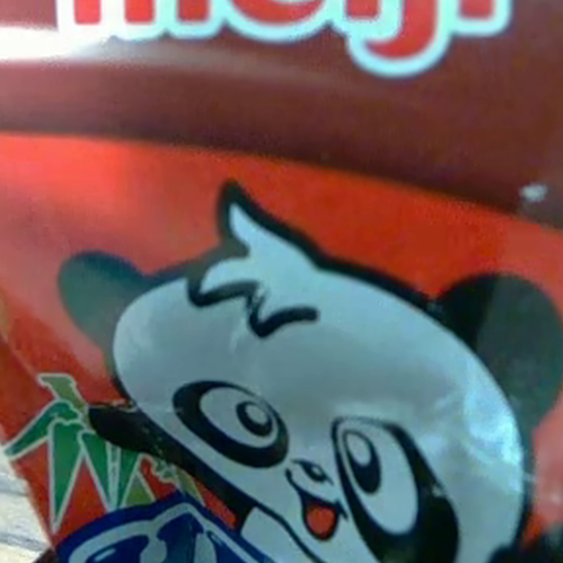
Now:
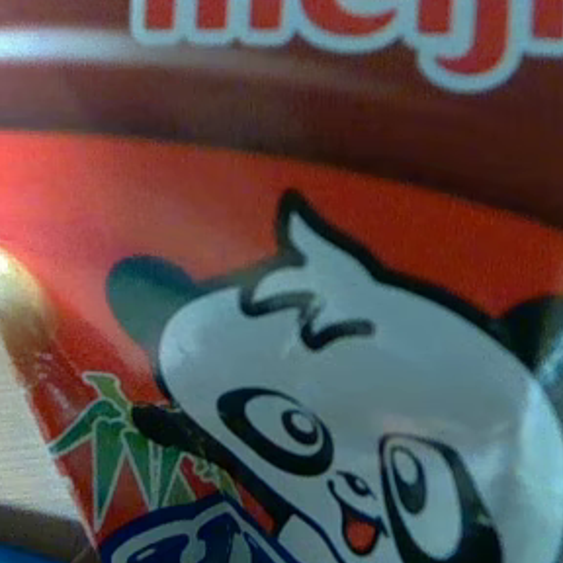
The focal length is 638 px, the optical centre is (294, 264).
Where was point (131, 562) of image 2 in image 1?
on the gripper
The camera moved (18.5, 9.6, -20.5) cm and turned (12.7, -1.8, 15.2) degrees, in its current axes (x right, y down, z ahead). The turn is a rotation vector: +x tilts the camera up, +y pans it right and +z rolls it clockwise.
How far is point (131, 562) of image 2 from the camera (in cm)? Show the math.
Match in image 1: it moves with the camera, so can't triangulate
Depth by eye ≈ 6.3 cm
